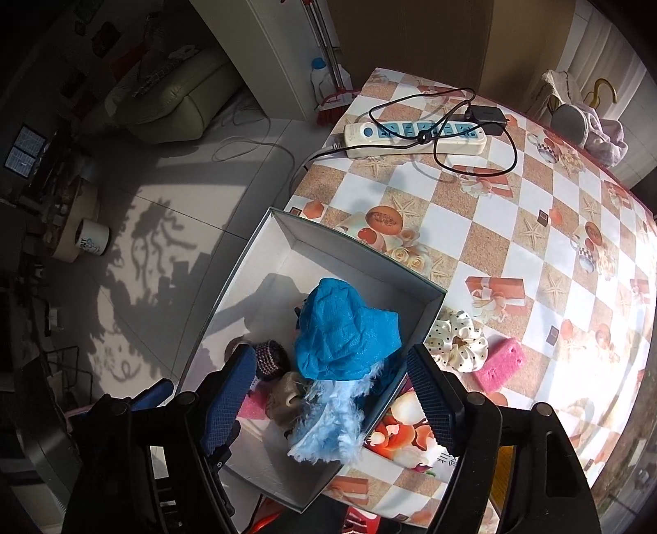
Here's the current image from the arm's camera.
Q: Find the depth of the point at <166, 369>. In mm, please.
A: Roughly 1020 mm
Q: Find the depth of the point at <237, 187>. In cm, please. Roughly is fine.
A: Roughly 109 cm
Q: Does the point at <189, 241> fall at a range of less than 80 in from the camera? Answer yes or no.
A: Yes
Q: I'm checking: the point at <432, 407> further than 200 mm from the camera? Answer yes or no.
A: No
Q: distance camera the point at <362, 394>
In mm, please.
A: Roughly 223 mm
